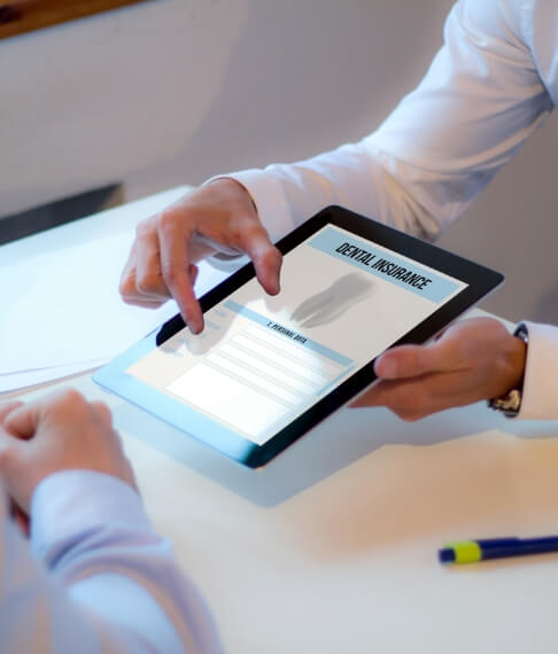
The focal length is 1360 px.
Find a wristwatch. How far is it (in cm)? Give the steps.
Location: (514, 394)
Edges: (505, 415), (524, 322)
Size in the image = √((524 - 505)² + (415 - 322)²) = 95 px
Real size ≈ 7.2 cm
Distance from the camera = focal length · real size / size in the image = 1360 · 7.2 / 95 = 103.1 cm
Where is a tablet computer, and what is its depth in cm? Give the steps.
Location: (296, 334)
Edges: (148, 410), (455, 255)
Size in the image = √((455 - 148)² + (410 - 255)²) = 344 px
Real size ≈ 25.1 cm
Distance from the camera = focal length · real size / size in the image = 1360 · 25.1 / 344 = 99.2 cm
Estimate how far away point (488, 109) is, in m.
1.279
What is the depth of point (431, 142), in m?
1.275
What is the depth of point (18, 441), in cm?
86.6
